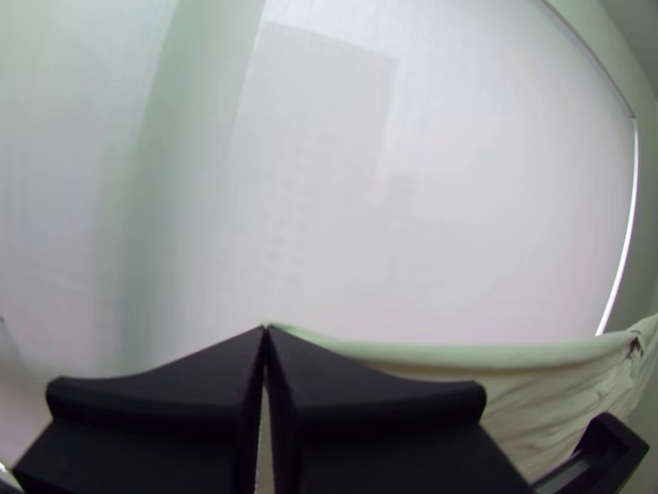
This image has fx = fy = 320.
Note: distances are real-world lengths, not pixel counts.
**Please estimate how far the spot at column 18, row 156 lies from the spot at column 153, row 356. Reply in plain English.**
Just about 40.3 cm.

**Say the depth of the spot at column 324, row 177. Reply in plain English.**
I'd say 44.1 cm.

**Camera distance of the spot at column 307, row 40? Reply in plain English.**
That's 39.2 cm.

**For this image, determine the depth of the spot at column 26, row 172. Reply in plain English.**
Depth: 30.5 cm.

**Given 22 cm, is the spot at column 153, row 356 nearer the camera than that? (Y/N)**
N.

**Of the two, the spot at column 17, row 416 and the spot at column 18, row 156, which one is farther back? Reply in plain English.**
It would be the spot at column 17, row 416.

